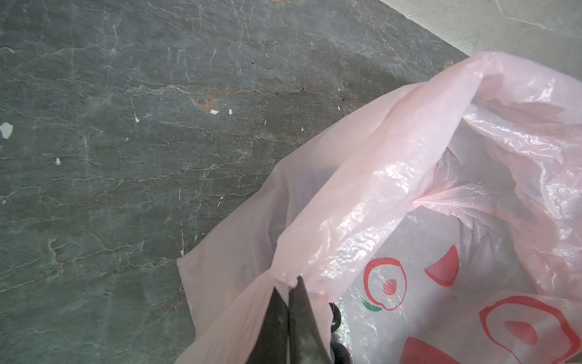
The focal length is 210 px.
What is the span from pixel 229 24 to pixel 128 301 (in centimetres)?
24.2

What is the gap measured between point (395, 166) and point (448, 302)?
215 mm

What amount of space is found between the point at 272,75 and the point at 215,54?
0.058 metres

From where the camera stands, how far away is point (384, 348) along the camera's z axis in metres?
0.191

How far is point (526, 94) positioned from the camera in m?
0.121

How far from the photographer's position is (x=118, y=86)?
6.34 inches

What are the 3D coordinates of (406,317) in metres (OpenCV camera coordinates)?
(0.112, 0.122, 0.207)

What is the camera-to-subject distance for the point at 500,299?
0.212 meters

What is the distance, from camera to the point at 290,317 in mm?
69

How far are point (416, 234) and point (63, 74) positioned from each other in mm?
343

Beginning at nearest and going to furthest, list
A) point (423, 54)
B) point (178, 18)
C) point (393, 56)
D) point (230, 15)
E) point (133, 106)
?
1. point (133, 106)
2. point (178, 18)
3. point (230, 15)
4. point (393, 56)
5. point (423, 54)

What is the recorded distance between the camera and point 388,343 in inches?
7.63

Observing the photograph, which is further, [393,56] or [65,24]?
[393,56]

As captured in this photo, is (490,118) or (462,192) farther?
(462,192)

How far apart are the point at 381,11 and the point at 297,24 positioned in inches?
6.56

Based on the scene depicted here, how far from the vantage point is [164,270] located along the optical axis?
0.481ft

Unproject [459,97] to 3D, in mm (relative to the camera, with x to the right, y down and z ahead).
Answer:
(82, -38, 100)

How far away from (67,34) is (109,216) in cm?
13.9

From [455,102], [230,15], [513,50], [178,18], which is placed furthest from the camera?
[513,50]

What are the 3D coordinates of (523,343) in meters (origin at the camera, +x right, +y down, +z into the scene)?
(0.198, 0.129, 0.185)

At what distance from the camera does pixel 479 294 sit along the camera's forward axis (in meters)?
0.223

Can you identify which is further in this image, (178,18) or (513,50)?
(513,50)

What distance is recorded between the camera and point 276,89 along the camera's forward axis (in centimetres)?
21.4
